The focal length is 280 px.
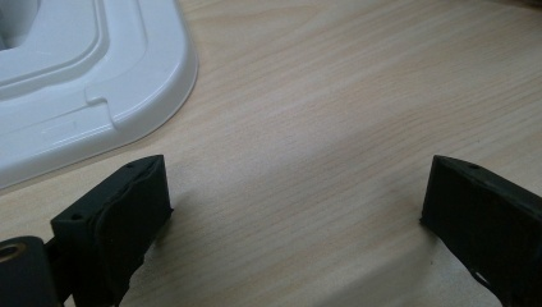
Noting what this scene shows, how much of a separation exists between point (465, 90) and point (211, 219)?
0.12 m

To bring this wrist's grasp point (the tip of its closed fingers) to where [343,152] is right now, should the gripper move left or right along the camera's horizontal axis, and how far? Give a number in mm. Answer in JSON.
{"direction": "right", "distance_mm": 19}

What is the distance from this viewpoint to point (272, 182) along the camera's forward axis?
10.6 cm

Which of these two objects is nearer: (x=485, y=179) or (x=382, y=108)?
(x=485, y=179)

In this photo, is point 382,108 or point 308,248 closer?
point 308,248

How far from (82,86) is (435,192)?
141 mm

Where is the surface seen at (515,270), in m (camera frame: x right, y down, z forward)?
(0.054, 0.026, 0.061)

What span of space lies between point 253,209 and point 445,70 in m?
0.11

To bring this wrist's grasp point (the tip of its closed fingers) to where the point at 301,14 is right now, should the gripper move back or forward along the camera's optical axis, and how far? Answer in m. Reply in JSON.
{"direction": "forward", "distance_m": 0.033}

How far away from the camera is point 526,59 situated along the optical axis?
0.13 meters

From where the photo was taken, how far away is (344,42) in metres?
0.14

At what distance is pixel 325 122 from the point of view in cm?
11.8

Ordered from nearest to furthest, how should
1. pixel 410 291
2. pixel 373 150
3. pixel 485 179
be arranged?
1. pixel 485 179
2. pixel 410 291
3. pixel 373 150

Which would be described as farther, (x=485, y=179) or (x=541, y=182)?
(x=541, y=182)

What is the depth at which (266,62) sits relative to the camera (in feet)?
0.43

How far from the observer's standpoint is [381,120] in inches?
4.65

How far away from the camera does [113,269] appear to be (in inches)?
2.40

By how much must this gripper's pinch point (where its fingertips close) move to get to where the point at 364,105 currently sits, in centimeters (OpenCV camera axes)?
(3.2, -2.9, 0.8)

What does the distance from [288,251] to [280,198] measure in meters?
0.02

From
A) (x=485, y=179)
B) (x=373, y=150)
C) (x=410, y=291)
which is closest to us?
(x=485, y=179)

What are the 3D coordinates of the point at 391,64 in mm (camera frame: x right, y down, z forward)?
(58, -43, 132)

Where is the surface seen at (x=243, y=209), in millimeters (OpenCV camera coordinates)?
(-10, 20, 102)

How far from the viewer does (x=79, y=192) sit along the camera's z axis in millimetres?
105

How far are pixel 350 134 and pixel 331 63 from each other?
39 mm

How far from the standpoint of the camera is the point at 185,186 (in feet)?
0.35

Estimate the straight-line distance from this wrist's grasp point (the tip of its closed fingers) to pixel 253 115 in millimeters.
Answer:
30

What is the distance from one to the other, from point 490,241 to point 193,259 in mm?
86
